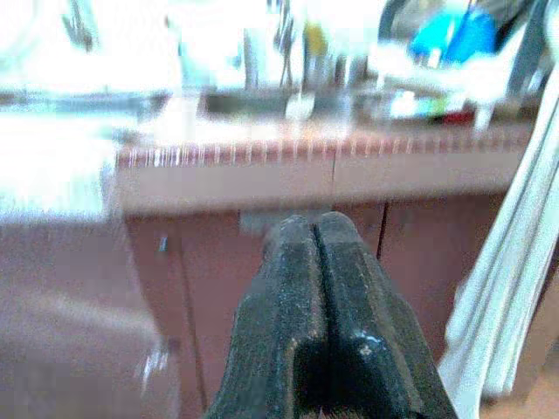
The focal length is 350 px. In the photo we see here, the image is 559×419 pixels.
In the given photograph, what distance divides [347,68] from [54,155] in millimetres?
717

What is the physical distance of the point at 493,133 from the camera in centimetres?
49.1

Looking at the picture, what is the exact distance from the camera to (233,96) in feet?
2.79

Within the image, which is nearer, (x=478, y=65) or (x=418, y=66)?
(x=478, y=65)

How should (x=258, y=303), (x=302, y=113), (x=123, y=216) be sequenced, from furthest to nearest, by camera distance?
(x=302, y=113), (x=123, y=216), (x=258, y=303)

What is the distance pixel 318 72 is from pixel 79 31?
56.1cm

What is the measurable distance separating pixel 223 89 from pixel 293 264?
83.9 cm

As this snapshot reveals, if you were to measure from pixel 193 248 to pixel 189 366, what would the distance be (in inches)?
11.22

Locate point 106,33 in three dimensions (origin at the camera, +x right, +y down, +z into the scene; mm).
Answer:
(-419, -412, 843)

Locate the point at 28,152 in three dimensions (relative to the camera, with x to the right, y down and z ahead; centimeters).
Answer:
(-29.4, -6.0, 40.6)

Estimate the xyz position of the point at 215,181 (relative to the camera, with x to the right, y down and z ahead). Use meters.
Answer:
(-0.082, -0.029, 0.443)

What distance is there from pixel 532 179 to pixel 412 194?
0.16 metres

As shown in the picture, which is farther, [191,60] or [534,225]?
[191,60]

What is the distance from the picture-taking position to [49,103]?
81.4 centimetres

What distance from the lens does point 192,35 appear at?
34.43 inches

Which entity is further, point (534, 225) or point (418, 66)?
point (418, 66)

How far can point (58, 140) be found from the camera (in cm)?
44.0

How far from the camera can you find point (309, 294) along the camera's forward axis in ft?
0.20

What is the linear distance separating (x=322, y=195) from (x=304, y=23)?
1.833 ft

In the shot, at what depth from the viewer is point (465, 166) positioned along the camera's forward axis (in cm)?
48.6

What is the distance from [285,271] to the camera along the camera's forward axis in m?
0.07

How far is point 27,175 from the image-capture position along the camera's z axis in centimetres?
39.7

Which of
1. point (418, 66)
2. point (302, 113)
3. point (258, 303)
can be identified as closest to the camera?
point (258, 303)
